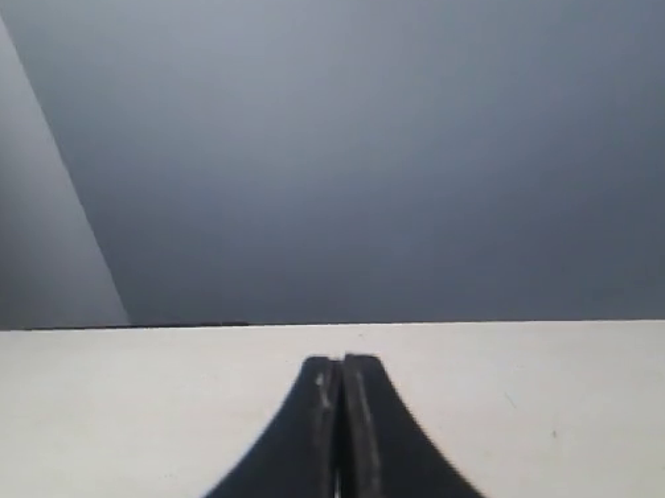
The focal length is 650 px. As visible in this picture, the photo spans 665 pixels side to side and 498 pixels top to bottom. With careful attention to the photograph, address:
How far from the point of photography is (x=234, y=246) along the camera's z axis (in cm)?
116.3

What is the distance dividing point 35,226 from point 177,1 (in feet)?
1.777

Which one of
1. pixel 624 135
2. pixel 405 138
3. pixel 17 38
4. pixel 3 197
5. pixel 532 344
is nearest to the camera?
pixel 532 344

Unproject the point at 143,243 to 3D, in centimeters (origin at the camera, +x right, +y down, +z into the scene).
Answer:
(-35.2, -1.0, 122.5)

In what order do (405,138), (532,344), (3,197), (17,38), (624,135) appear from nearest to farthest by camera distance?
(532,344)
(624,135)
(405,138)
(17,38)
(3,197)

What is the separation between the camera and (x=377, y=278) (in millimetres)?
1090

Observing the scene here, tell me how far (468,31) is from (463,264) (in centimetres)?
35.9

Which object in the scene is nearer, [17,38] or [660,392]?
[660,392]

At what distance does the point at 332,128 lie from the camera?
38.86 inches

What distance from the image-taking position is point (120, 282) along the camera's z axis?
1.304 meters

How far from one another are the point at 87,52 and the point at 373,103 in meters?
0.476

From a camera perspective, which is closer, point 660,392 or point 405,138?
point 660,392

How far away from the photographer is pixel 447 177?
0.967 meters

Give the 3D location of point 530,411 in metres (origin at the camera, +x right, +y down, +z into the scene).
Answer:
(0.176, 0.144, 0.583)

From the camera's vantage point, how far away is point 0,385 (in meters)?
0.857

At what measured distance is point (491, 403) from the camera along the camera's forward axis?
60.4 cm

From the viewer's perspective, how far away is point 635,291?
0.954 m

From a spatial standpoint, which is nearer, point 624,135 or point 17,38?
point 624,135

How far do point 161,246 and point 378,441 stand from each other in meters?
1.173

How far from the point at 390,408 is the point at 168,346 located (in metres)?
0.792

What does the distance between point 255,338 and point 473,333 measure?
10.63 inches

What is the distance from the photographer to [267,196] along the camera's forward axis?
108.4 centimetres

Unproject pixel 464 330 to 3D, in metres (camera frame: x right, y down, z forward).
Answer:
(0.147, 0.091, 0.727)
